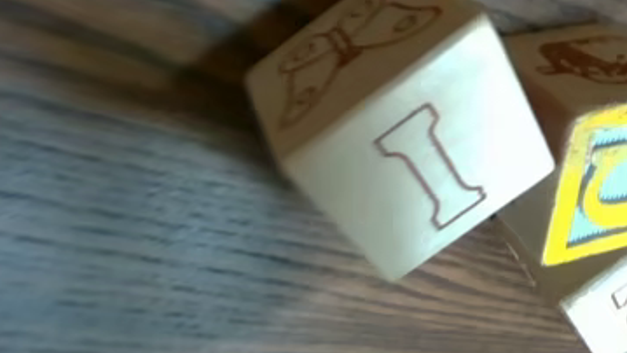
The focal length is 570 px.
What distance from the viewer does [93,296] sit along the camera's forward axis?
0.358ft

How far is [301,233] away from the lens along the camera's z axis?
11.4cm

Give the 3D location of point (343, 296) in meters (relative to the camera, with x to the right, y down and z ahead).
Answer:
(0.007, 0.027, 0.126)

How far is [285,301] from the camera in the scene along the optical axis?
122mm

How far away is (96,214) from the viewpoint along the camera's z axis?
0.328ft

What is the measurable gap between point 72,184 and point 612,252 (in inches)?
3.73

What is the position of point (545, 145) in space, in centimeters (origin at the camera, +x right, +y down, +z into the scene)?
(3.2, -0.4, 7.6)

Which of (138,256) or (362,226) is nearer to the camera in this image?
(362,226)

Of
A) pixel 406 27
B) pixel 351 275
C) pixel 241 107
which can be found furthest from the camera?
pixel 351 275

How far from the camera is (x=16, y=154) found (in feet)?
0.299

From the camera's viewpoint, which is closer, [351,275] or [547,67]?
[547,67]

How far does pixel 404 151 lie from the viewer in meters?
0.073

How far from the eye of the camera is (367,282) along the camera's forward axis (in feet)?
0.413

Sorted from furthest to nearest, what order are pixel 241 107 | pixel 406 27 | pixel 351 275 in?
pixel 351 275, pixel 241 107, pixel 406 27

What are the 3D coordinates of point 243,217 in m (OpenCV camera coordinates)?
(-0.013, 0.008, 0.108)

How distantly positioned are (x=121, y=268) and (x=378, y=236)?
53 millimetres

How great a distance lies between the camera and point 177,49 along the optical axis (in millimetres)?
89

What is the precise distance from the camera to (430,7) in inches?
2.94

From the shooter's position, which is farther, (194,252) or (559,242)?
(194,252)

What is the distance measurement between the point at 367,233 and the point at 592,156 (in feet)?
0.117

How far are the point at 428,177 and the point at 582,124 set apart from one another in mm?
24

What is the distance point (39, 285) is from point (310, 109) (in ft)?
0.207
